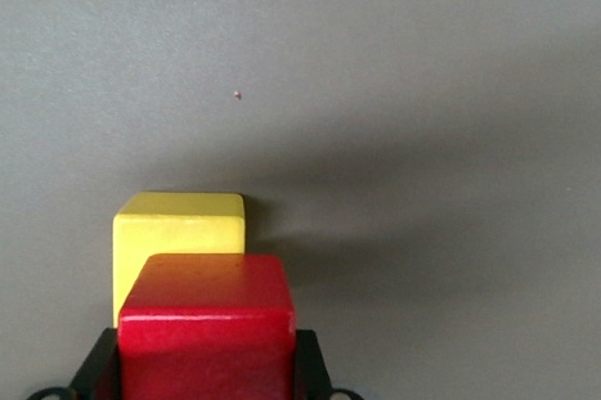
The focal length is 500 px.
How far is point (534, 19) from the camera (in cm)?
22.3
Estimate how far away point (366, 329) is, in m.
0.24
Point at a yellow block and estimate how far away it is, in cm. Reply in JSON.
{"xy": [160, 223], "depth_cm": 18.7}
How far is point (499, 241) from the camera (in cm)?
23.7
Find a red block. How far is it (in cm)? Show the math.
Pixel: (205, 319)
Edges: (121, 359), (292, 361)
Size in the image = sqrt((292 - 121)^2 + (361 - 359)^2) = 171 px
Physical size ≈ 4.9 cm
Distance from the camera = focal length * physical size / size in the image = 500 * 4.9 / 171 = 14.3 cm
